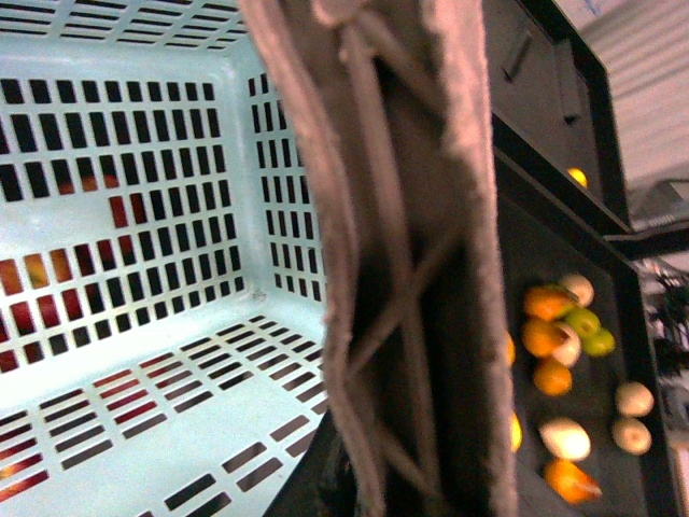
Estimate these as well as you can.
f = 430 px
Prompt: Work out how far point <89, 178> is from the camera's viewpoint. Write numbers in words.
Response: Twenty-eight centimetres

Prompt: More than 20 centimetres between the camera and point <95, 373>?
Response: Yes

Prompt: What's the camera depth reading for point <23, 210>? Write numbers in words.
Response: Twenty-five centimetres

